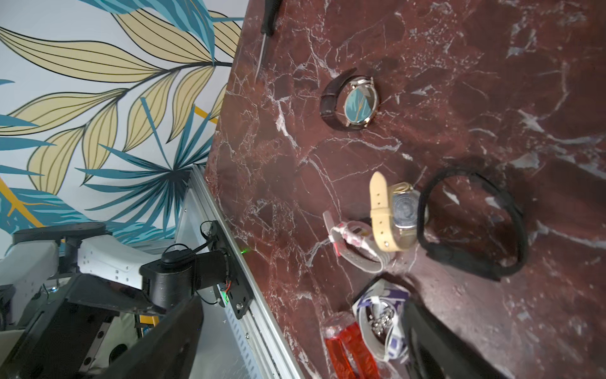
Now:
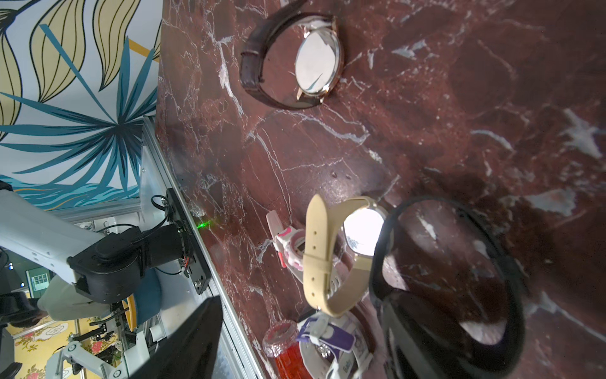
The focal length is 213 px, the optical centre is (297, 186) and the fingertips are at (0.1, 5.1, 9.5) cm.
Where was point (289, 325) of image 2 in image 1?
[341, 315]
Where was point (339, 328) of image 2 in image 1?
[394, 290]
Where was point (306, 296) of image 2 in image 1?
[376, 237]
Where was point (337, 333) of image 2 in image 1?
[394, 292]
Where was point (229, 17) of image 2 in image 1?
[288, 84]
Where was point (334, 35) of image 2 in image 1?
[372, 87]
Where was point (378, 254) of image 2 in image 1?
[419, 215]
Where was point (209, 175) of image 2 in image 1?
[259, 200]
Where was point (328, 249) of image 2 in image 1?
[389, 202]
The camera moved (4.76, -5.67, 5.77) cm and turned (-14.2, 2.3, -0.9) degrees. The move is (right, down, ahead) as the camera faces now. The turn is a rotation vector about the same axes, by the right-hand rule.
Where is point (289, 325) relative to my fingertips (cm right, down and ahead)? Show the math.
Match in image 1: (341, 315)
Lens distortion: small
Without the rotation = (341, 315) rotated by (14.2, -2.3, 0.9) degrees = (327, 251)
Disparity in y = 251 - 325 = -74 px
Pixels from centre = 251 - 186 = 65 px
Depth = (focal length × move down - pixels from centre × move ahead) / disparity = (213 × (-5.67) - 65 × 5.77) / (-74) = (-1207.71 - 375.05) / (-74) = -1582.76 / (-74) = 21.4 cm
Right of the camera ≈ -0.8 cm
Down from the camera ≈ 13.0 cm
From the fingertips = (right, down, depth) - fingertips = (-0.8, 13.0, 21.4) - (0.1, 5.1, 9.5) = (-0.9, 7.9, 11.9) cm
Between the fingers? no
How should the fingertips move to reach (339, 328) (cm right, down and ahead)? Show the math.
Match in image 1: (394, 290)
Lens distortion: small
Without the rotation = (394, 290) rotated by (14.2, -2.3, 0.9) degrees = (375, 231)
Disparity in y = 231 - 328 = -97 px
Pixels from centre = 231 - 186 = 45 px
Depth = (focal length × move down - pixels from centre × move ahead) / disparity = (213 × (-5.67) - 45 × 5.77) / (-97) = (-1207.71 - 259.65) / (-97) = -1467.36 / (-97) = 15.1 cm
Right of the camera ≈ 3.0 cm
Down from the camera ≈ 9.4 cm
From the fingertips = (right, down, depth) - fingertips = (3.0, 9.4, 15.1) - (0.1, 5.1, 9.5) = (2.9, 4.3, 5.6) cm
Between the fingers? no
